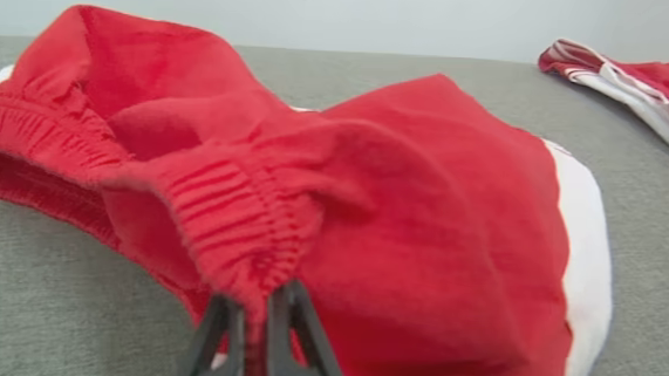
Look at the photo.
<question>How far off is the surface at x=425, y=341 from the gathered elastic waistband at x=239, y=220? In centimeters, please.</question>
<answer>5.3 cm.</answer>
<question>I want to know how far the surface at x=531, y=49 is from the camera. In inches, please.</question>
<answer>28.0 in.</answer>
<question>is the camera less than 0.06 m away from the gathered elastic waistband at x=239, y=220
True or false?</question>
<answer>False.</answer>
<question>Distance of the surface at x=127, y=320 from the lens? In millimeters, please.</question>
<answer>173 mm.</answer>
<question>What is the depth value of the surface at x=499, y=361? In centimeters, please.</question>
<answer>13.8 cm.</answer>
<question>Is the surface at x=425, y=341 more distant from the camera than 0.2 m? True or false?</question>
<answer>False.</answer>
